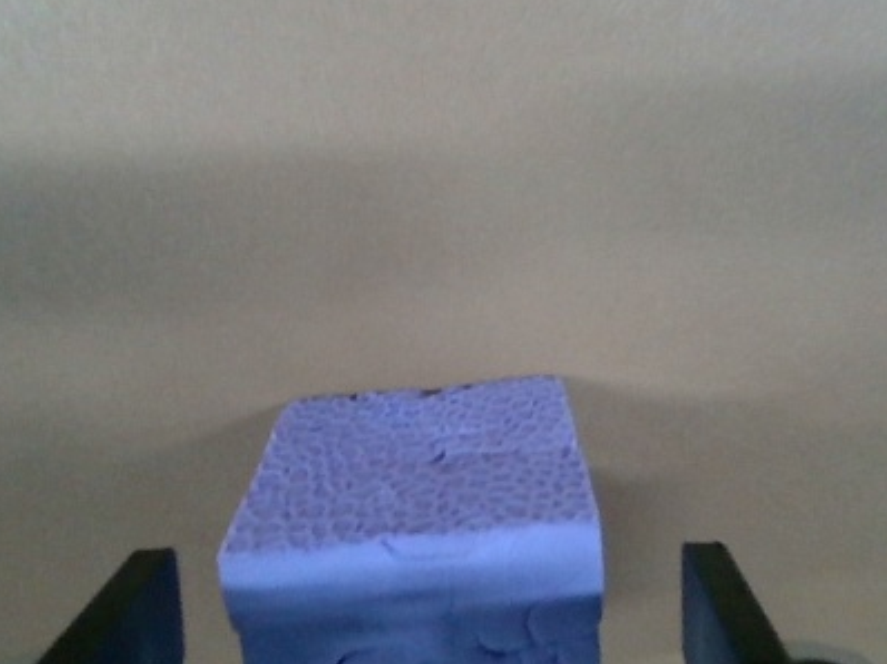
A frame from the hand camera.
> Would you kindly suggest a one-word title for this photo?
Block
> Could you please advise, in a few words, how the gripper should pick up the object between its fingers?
Grip both sides gently.
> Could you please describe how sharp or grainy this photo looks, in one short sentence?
The photo looks somewhat soft and grainy.
> What's the spacing between the jaw tips and the purple block at (422, 562), in cm?
~4.2 centimeters.
